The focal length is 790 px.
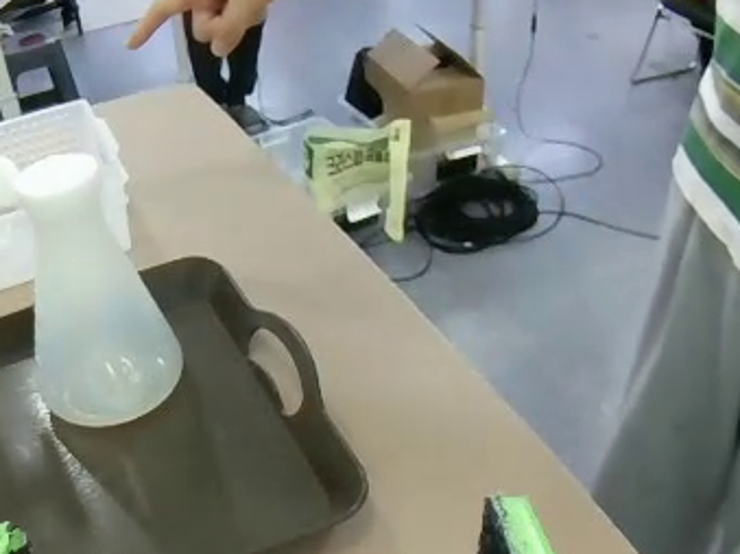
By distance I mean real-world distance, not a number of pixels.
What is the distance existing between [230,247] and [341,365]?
0.585ft

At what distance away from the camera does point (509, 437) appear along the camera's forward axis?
49.7cm

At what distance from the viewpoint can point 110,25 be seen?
4008 mm

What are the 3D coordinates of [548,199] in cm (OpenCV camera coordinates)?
(55.5, -24.2, 240.2)

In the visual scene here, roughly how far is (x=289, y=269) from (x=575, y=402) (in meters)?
1.221

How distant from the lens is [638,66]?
3.338 meters

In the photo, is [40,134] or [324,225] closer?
[324,225]

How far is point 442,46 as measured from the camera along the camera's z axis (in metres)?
2.426

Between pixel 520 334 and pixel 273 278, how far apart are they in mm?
1334

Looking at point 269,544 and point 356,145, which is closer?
point 269,544

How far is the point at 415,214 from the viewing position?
2.228 metres

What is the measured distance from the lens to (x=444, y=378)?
54.2cm

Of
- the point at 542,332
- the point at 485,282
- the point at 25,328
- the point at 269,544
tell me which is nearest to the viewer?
the point at 269,544

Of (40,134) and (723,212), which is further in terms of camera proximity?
(40,134)

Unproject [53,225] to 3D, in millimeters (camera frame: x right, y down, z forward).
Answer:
(-176, -31, 418)

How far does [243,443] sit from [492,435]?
0.160 metres

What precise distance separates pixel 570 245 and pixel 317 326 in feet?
5.697

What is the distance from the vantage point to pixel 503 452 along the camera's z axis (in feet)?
1.600

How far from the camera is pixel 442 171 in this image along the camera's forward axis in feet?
7.648

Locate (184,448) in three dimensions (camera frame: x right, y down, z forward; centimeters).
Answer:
(-11.7, 10.9, 48.5)

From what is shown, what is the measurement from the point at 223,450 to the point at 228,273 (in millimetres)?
157

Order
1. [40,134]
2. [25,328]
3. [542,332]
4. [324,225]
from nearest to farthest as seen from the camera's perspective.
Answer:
[25,328]
[324,225]
[40,134]
[542,332]

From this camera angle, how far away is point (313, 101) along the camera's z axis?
10.200 feet
